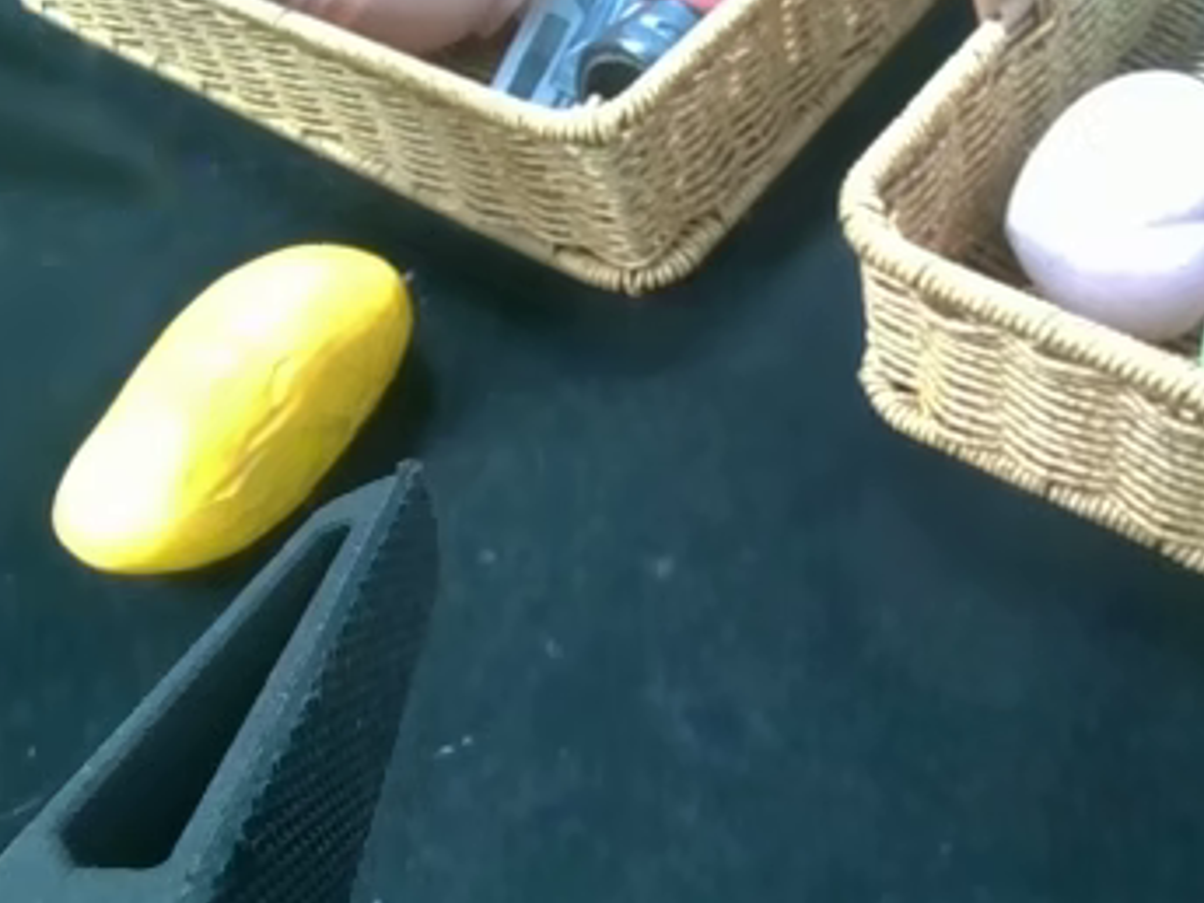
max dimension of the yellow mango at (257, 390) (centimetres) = 11.3
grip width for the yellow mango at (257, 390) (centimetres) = 5.8
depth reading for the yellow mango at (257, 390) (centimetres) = 31.5
